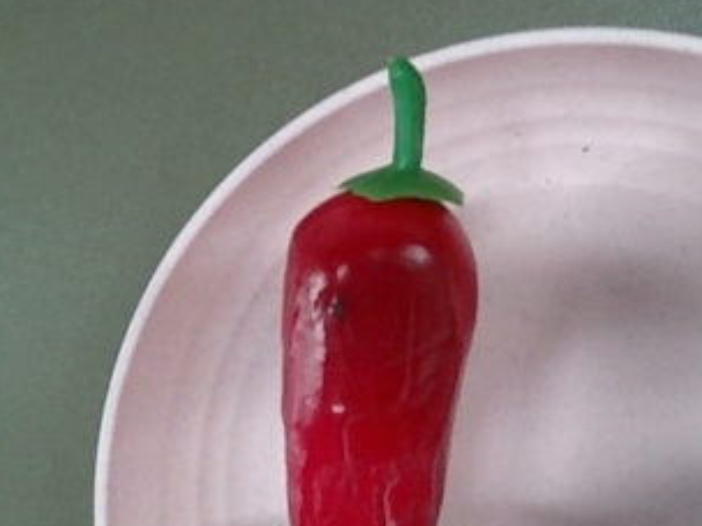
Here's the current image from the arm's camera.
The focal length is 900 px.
Comparing how far the surface at column 532, row 229 and the red chili pepper near column 375, row 384 are from the camera, the nearer is the red chili pepper near column 375, row 384.
The Euclidean distance from the red chili pepper near column 375, row 384 to the surface at column 516, row 77 measures seven centimetres.
From the surface at column 225, row 402 to the surface at column 659, row 508 it is nine centimetres.
From the surface at column 622, row 393 to the surface at column 532, row 229 it is four centimetres.
The distance from the surface at column 54, row 220 to the surface at column 562, row 104 is thirteen centimetres.
The z-distance from the camera to the surface at column 516, row 77 is sixteen centimetres.
Along the camera's viewing axis, the surface at column 622, row 393 is seventeen centimetres out.
